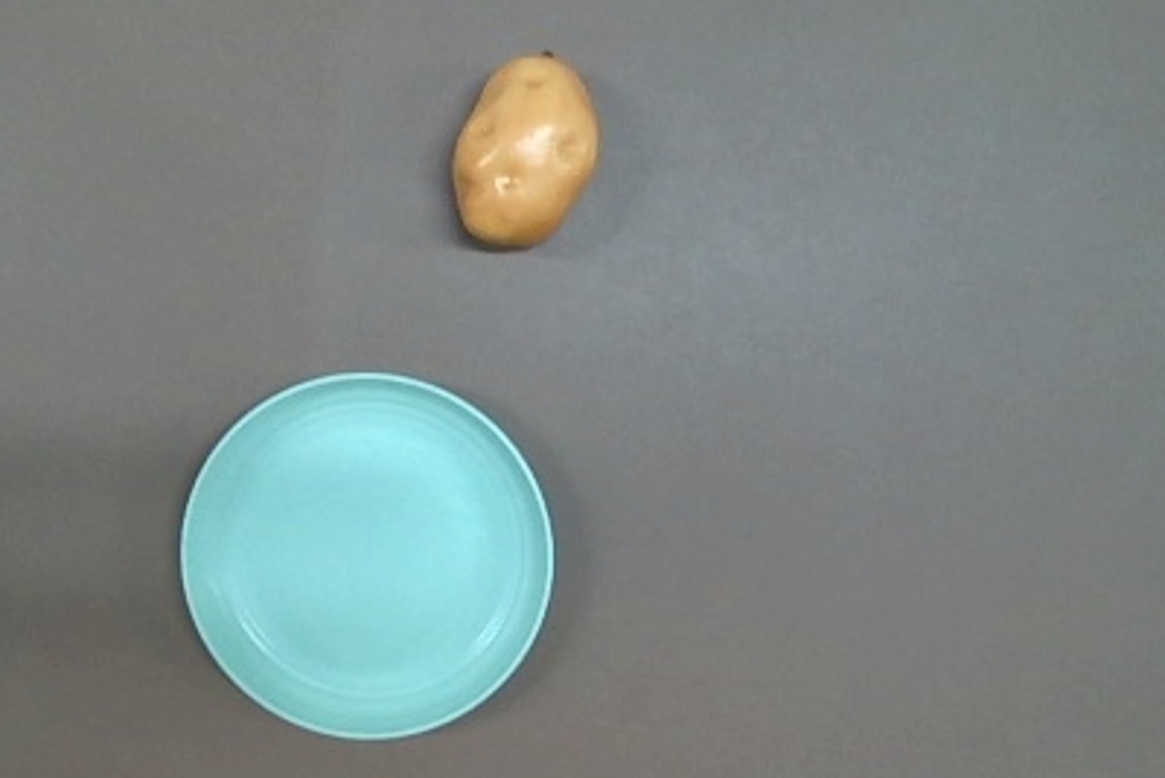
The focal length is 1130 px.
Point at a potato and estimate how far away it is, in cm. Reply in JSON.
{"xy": [525, 150], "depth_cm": 52.7}
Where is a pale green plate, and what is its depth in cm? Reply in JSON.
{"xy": [368, 558], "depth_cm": 60.9}
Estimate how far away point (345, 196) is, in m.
0.587
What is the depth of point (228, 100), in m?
0.581
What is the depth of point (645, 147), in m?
0.578
